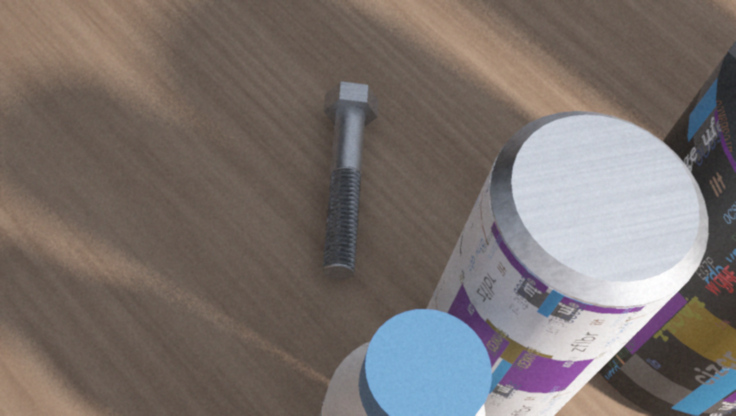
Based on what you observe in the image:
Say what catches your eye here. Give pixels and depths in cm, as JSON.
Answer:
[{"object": "bolt", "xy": [345, 173], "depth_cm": 35.4}]

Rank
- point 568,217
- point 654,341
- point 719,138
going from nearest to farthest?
1. point 568,217
2. point 719,138
3. point 654,341

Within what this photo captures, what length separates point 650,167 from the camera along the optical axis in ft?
0.74

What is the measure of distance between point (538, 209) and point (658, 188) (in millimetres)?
31

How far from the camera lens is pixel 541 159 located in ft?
0.73

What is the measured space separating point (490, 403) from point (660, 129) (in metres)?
0.18

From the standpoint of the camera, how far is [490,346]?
24.9 cm

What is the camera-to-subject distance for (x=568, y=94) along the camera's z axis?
1.332 feet

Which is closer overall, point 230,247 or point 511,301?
point 511,301

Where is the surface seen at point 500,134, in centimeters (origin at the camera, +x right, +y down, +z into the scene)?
(5.5, -3.0, 39.1)

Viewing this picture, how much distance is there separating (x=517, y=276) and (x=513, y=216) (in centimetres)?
1.4

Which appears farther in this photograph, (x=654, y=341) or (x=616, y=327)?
(x=654, y=341)

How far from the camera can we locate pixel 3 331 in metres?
0.32

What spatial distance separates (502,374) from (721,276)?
6.6 cm

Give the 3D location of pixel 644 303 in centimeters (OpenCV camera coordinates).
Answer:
(6.2, 2.1, 21.2)

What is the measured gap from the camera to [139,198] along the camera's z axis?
1.163ft

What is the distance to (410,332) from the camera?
22.5 centimetres

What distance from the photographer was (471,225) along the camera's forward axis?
238mm
